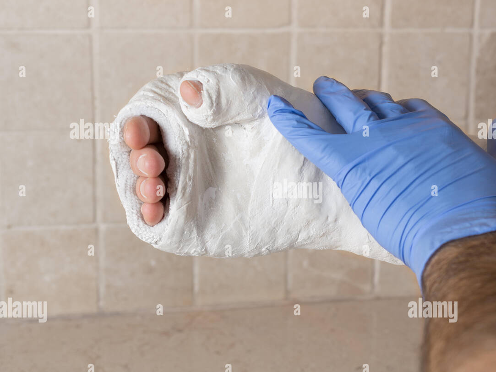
Measure how far the blue latex glove near (411, 169) and the surface at (193, 207) are from each other. Measure in inches. Roughly is fine. Digits only.
6
Distance from camera: which is greater, the blue latex glove near (411, 169) or the square wall tile near (137, 64)?
square wall tile
Find the depth of the surface at (43, 52). Measure in inches. Roughly is fine. Digits only.
35
The square wall tile near (137, 64) from the surface at (43, 52), distance? Measure in inches. Roughly is fine. Digits only.
4
Distance, the surface at (35, 359) to the surface at (51, 68)? Measure in inches. Roughly is fine. Digits only.
12
Of the surface at (193, 207) and the surface at (51, 68), which is a longer way from the camera?
surface at (51, 68)
